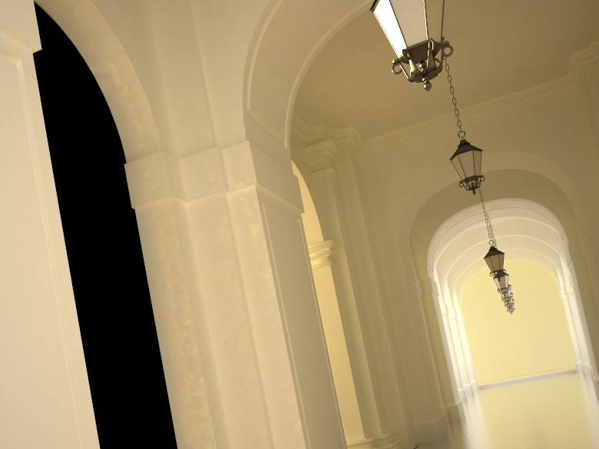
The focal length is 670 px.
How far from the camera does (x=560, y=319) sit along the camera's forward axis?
38.1m

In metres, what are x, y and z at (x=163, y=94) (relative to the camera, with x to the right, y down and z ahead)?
(-1.33, -1.25, 6.87)

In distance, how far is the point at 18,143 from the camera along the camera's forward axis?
3.30m

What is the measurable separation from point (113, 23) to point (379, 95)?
7.44 meters

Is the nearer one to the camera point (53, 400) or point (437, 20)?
point (53, 400)

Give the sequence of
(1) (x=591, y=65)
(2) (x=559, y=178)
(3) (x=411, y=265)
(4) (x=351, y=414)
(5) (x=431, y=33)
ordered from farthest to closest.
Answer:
(3) (x=411, y=265) → (2) (x=559, y=178) → (1) (x=591, y=65) → (4) (x=351, y=414) → (5) (x=431, y=33)

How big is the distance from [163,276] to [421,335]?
9.74 m

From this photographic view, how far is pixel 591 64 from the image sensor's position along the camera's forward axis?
13075mm

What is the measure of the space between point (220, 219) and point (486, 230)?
22.5 meters

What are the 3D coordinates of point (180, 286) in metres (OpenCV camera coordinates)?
(-1.10, 0.57, 6.18)

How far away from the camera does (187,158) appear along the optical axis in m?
6.67

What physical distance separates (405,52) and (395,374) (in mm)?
9601

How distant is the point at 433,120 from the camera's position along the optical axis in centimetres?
1469

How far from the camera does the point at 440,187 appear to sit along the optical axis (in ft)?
52.2

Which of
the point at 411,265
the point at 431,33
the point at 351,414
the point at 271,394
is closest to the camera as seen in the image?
the point at 431,33

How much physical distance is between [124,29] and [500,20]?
6848 millimetres

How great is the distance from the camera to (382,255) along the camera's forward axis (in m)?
14.7

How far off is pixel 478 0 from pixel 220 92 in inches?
209

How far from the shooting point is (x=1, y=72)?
335 centimetres

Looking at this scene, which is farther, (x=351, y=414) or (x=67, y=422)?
(x=351, y=414)

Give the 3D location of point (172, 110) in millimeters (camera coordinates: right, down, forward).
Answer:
(-1251, -1102, 6855)

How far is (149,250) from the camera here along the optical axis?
634 centimetres

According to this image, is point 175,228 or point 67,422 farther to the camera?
point 175,228
